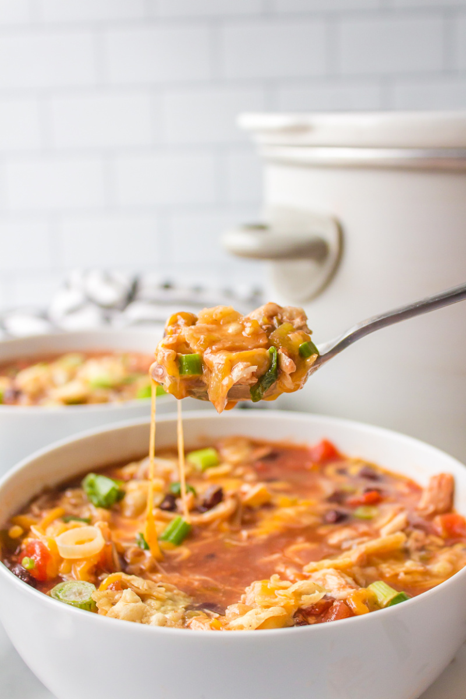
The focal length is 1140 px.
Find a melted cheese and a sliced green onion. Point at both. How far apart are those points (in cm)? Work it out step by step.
Melted cheese: at (149, 506), depth ≈ 40.2 cm
Sliced green onion: at (265, 378), depth ≈ 37.9 cm
Difference in the image plane ≈ 6.1 cm
Depth difference = 40.2 - 37.9 = 2.3 cm
Straight-line distance = √(difference in the image plane² + depth difference²) = √(6.1² + 2.3²) = 6.5 cm
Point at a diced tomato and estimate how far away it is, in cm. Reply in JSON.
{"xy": [38, 558], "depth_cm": 37.9}
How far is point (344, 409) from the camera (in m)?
0.47
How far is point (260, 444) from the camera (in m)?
0.49
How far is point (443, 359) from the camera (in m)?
0.43
